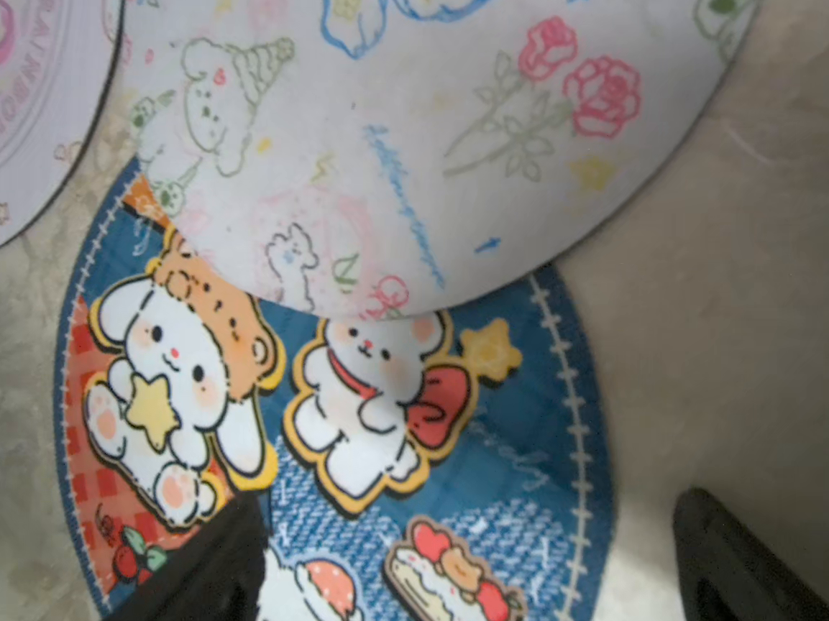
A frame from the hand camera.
How far the fingers are from the round white lamb-print coaster at (x=442, y=18)?
[1] 5.4 cm
[2] 10.6 cm
Answer: [2] 10.6 cm
